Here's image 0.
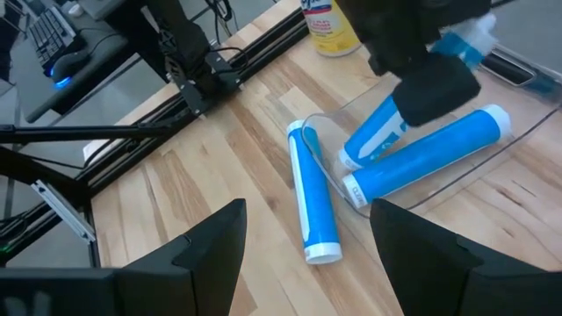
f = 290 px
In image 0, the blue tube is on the right.
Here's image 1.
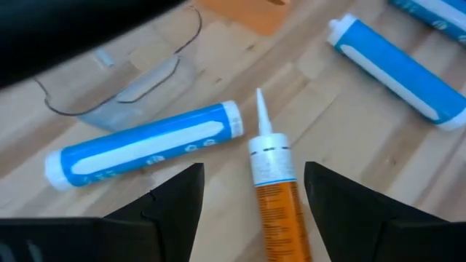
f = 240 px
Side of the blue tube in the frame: left.
